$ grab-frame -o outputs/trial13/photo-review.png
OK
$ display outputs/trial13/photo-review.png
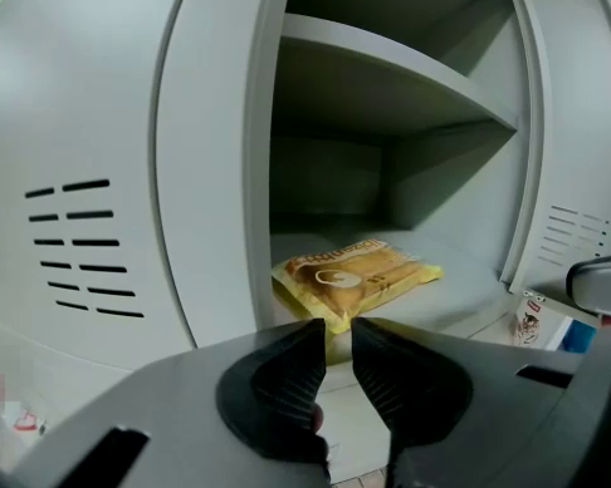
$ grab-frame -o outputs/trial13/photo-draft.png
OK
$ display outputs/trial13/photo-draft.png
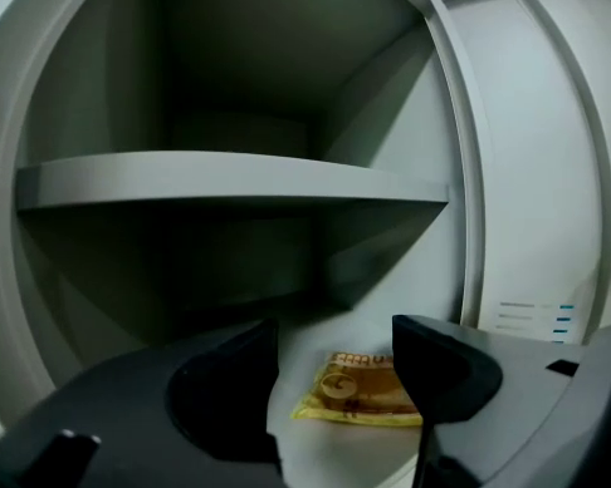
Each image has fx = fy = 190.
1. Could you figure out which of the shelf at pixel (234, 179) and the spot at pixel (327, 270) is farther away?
The spot at pixel (327, 270).
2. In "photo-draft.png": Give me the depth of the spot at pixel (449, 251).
16.6 cm.
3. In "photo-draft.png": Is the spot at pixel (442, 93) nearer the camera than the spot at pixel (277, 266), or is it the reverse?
The spot at pixel (442, 93).
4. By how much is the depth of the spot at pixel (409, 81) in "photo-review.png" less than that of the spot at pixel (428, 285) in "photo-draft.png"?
8.7 cm.
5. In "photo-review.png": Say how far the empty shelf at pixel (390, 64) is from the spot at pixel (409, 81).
3.1 cm.
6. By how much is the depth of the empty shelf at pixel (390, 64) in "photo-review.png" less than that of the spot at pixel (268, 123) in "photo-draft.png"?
30.6 cm.
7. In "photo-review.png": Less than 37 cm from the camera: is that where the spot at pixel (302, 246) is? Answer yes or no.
Yes.
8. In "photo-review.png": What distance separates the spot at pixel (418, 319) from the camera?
13.5 cm.
